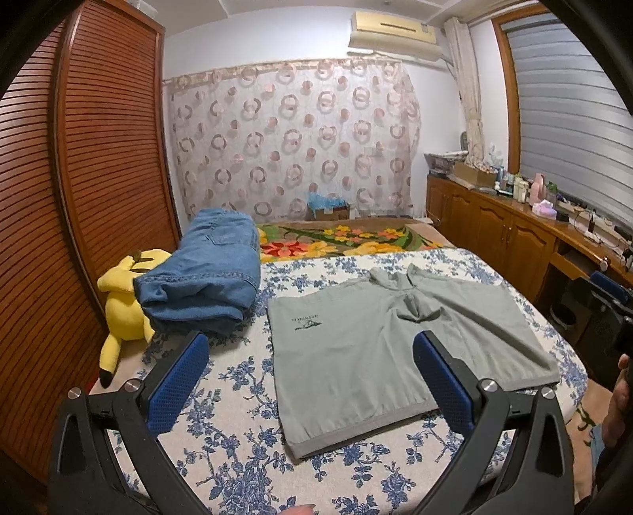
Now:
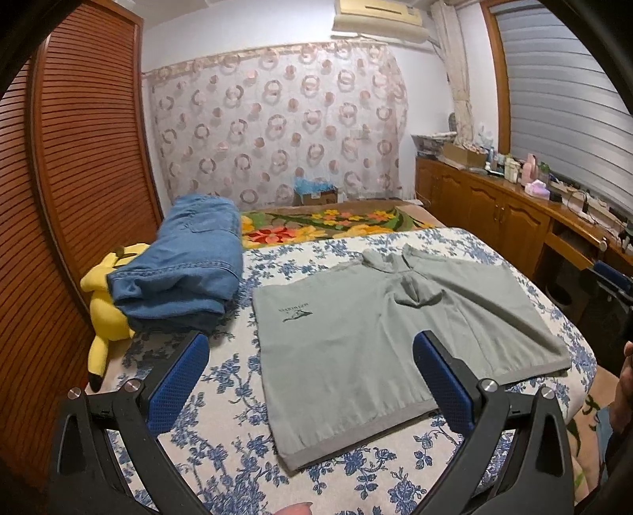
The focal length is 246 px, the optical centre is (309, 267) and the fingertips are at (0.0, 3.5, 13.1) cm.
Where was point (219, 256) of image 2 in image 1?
[239, 268]
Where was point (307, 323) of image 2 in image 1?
[317, 332]
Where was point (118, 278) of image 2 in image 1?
[146, 282]
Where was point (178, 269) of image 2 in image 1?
[202, 277]
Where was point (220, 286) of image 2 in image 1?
[241, 295]
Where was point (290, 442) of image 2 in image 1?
[297, 434]
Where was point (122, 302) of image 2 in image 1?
[149, 304]
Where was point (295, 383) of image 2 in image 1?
[304, 384]
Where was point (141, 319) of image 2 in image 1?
[165, 321]
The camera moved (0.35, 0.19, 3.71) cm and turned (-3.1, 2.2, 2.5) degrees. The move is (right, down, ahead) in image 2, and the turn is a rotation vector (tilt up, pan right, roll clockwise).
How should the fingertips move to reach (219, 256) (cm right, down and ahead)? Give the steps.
Same point in image 1: (239, 268)
Lens distortion: too large to triangulate
Depth by eye ≈ 31.1 cm
Right of the camera ≈ -12.0 cm
Down from the camera ≈ -1.5 cm
Offset = (right, down, depth) - fingertips = (-12.0, -1.5, 31.1) - (0.0, 3.5, 13.1) = (-12.0, -5.0, 18.0) cm
If I closed now, would that point be between the fingertips? no
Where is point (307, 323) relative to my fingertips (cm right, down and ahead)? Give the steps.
Same point in image 1: (317, 332)
Lens distortion: small
Without the rotation = (317, 332) rotated by (3.1, -2.2, -2.5) degrees = (310, 318)
Disparity in y = 318 - 323 = -5 px, too small to triangulate
Depth by eye ≈ 31.7 cm
Right of the camera ≈ -0.2 cm
Down from the camera ≈ 7.4 cm
Offset = (right, down, depth) - fingertips = (-0.2, 7.4, 31.7) - (0.0, 3.5, 13.1) = (-0.2, 3.9, 18.6) cm
If I closed now, would that point be between the fingertips? no
